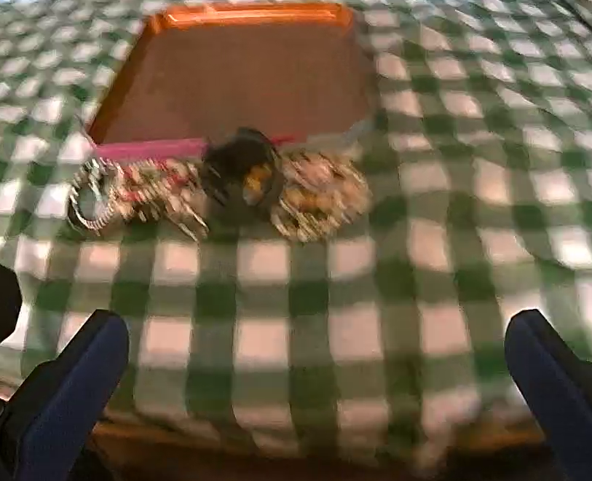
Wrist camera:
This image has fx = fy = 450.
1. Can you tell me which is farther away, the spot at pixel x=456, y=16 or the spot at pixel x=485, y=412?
spot at pixel x=456, y=16
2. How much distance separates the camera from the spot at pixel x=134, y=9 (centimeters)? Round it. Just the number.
53
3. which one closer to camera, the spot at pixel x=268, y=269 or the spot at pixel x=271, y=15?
spot at pixel x=268, y=269
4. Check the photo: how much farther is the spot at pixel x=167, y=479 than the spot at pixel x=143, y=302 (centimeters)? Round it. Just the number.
37
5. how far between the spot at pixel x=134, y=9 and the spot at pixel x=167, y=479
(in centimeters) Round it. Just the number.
72
